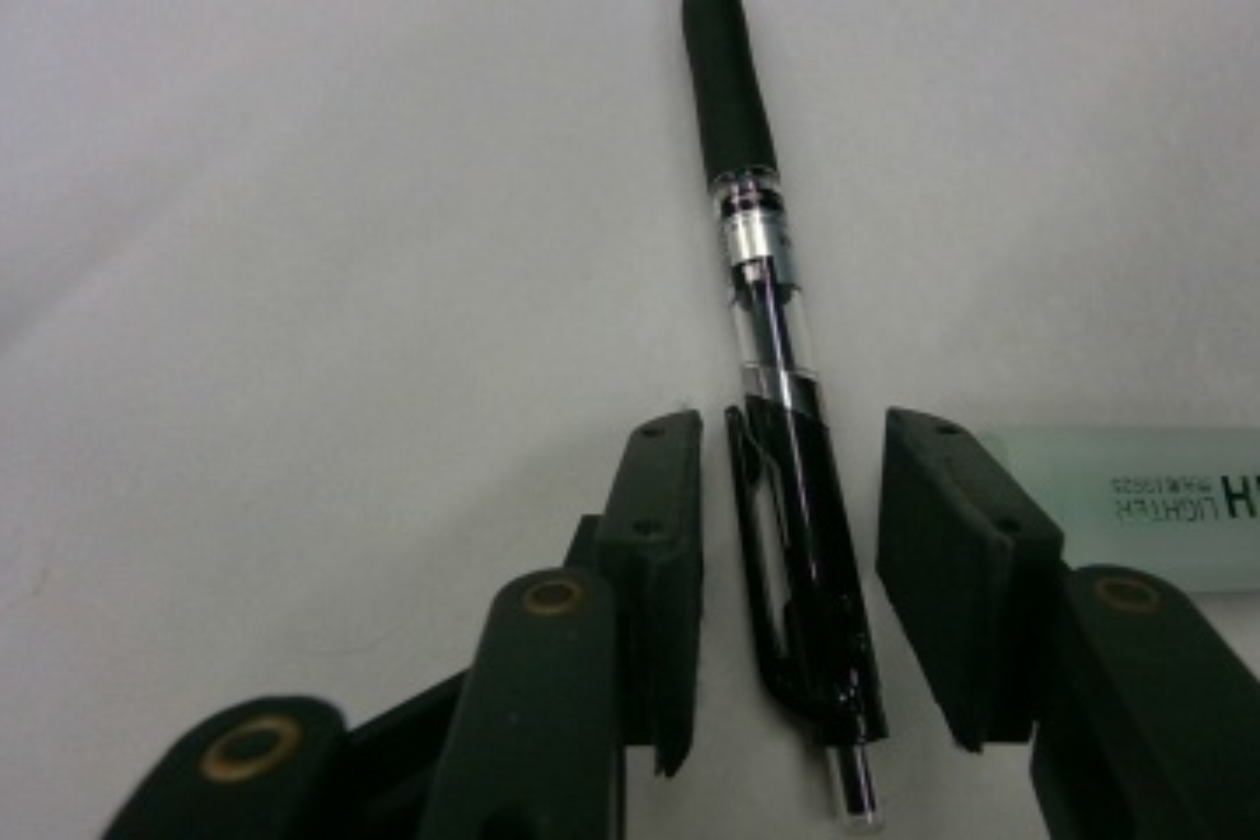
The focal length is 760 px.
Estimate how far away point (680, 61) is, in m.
0.140
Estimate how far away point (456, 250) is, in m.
0.123
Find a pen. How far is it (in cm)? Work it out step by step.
Position in the image: (817, 659)
Edges: (729, 426), (822, 407)
Size in pixels = sqrt((822 - 729)^2 + (426 - 407)^2) = 95 px
True size ≈ 1.4 cm
Depth = focal length * true size / size in pixels = 760 * 1.4 / 95 = 11.2 cm
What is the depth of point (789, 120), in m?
0.138
